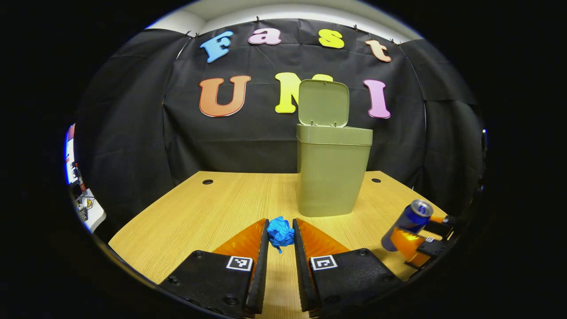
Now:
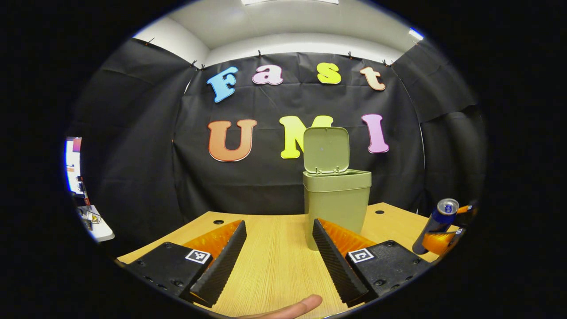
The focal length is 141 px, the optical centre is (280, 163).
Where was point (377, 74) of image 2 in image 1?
[383, 48]
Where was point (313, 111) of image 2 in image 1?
[312, 70]
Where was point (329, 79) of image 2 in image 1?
[331, 44]
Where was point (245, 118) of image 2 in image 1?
[239, 75]
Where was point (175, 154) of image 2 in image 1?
[166, 116]
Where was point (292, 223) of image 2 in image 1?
[284, 183]
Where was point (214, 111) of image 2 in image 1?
[206, 71]
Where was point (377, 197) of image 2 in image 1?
[374, 164]
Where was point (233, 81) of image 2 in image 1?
[227, 43]
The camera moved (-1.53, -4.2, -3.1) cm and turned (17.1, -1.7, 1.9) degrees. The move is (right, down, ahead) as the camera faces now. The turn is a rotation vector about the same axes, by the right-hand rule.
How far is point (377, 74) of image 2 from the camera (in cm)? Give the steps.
Match in image 1: (383, 48)
Lens distortion: too large to triangulate
Depth ≈ 70.0 cm
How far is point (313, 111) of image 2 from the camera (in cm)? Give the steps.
Match in image 1: (312, 70)
Lens distortion: too large to triangulate
Depth ≈ 81.7 cm
